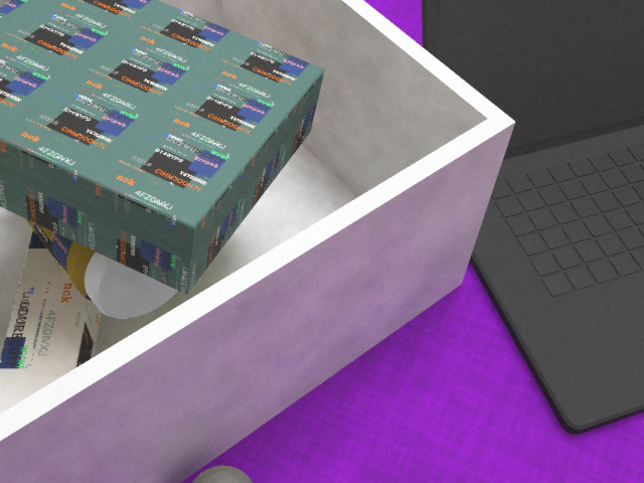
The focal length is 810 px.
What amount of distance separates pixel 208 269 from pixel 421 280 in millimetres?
160

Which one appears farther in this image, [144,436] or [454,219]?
[454,219]

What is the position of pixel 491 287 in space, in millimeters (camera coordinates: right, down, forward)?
(123, 33, 588)

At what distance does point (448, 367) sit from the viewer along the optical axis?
560 mm

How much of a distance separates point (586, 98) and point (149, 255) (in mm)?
408

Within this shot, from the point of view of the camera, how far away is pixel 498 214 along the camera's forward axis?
24.68 inches

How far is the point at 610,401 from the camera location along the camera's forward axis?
53.7 cm

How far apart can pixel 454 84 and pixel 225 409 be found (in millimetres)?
234

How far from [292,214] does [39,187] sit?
0.808 feet

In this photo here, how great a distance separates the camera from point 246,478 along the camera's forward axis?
473 mm

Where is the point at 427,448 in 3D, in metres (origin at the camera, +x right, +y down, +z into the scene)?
(0.068, 0.134, 0.525)

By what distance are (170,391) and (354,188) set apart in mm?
275

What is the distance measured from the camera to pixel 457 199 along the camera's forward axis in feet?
1.596

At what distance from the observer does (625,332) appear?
56.9 cm

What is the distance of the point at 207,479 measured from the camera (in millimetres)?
465

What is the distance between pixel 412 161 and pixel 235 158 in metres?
0.164

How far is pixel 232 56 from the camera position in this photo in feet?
1.608

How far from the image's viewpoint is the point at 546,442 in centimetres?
53.1

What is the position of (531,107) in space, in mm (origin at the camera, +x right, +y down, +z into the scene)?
(167, -107, 644)
